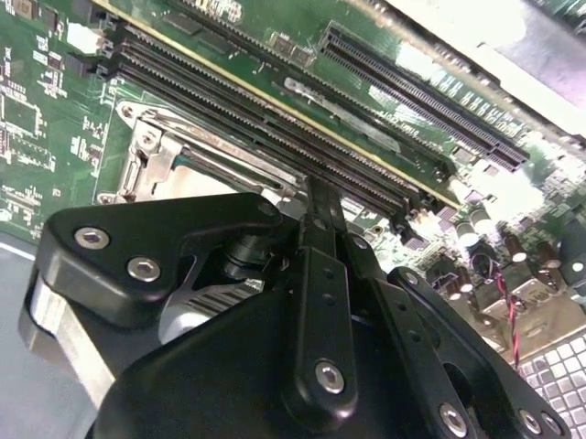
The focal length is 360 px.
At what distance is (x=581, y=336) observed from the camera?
15.5 cm

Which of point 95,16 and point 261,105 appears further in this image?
point 261,105

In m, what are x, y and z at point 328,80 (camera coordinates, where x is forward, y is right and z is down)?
(0.140, 0.014, -0.052)

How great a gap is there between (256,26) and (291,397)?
0.399 feet

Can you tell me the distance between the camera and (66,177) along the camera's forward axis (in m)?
0.18

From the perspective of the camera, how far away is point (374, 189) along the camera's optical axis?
0.531 feet

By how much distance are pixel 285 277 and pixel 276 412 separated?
1.77 inches

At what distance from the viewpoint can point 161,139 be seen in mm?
157

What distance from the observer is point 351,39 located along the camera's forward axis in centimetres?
12.1

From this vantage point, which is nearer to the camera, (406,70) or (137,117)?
(406,70)

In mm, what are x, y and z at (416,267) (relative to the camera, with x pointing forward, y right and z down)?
(193, 66, 27)

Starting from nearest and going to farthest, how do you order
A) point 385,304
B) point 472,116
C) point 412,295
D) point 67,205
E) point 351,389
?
point 351,389 < point 385,304 < point 412,295 < point 472,116 < point 67,205

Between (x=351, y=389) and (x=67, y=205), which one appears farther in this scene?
(x=67, y=205)

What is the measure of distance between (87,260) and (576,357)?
7.43 inches

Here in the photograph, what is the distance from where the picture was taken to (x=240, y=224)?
10.4cm

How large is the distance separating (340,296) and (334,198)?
69 mm

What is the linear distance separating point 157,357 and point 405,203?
12.9 centimetres

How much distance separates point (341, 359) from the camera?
0.227 ft

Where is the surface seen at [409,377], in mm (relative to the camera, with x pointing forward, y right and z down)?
(73, 24, 33)

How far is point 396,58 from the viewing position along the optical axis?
0.429 feet

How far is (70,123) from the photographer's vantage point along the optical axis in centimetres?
16.5

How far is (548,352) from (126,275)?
7.22 inches

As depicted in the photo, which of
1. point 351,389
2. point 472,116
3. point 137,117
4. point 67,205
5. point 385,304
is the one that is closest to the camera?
point 351,389
